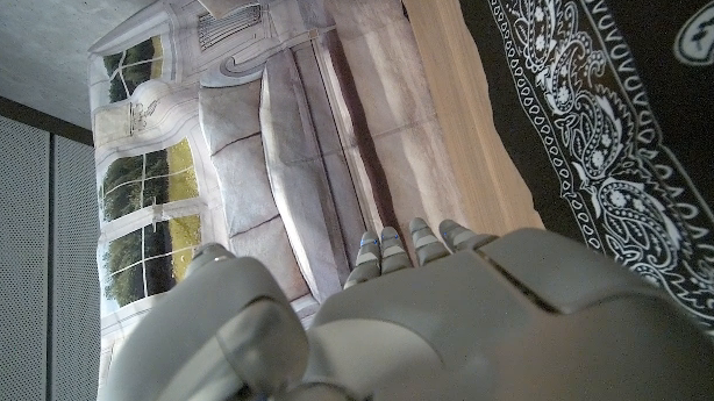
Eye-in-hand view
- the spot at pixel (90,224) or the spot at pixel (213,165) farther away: spot at pixel (90,224)
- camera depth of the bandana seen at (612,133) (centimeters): 16.8
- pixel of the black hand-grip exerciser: Not in view.
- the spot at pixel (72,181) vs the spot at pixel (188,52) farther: spot at pixel (72,181)
